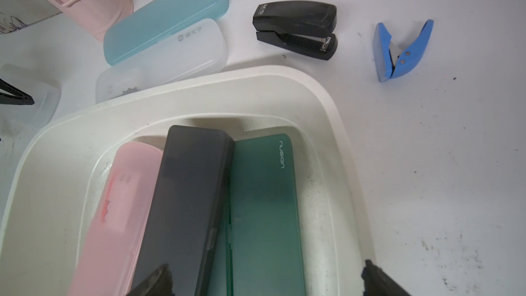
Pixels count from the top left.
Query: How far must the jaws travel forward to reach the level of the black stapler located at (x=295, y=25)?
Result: 199 millimetres
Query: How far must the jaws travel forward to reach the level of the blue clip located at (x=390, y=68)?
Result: 158 millimetres
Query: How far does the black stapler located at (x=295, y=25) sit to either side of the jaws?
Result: right by 35 millimetres
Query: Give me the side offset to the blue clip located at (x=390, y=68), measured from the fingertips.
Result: right by 129 millimetres
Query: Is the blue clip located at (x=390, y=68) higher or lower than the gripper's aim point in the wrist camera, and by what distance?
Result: up by 80 millimetres
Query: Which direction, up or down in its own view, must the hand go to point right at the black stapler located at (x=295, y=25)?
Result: up
